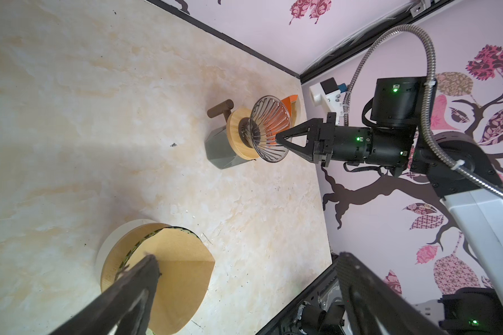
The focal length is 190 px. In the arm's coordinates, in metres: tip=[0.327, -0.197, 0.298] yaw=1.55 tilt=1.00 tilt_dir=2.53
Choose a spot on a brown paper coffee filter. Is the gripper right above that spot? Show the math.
Brown paper coffee filter: at (185, 258)
Going straight down, the gripper lands at: (158, 246)
Gap right in the picture ≈ 0.042 m
Gap up in the picture ≈ -0.018 m
Picture right, in the arm's axes = (cos(yaw), sin(yaw)) = (cos(1.55), sin(1.55)) = (0.021, 1.000)
Picture up, in the arm's axes = (-sin(yaw), cos(yaw)) = (-1.000, 0.021)
Move = gap right · picture right + gap up · picture up = 0.042 · (0.021, 1.000) + (-0.018) · (-1.000, 0.021) = (0.019, 0.042) m
Goal = tip + move = (0.327, -0.197) + (0.019, 0.042) = (0.346, -0.155) m
Distance to move = √(0.019² + 0.042²) = 0.046 m
Lined up (within 0.02 m)? 0.046 ≥ 0.02, so no
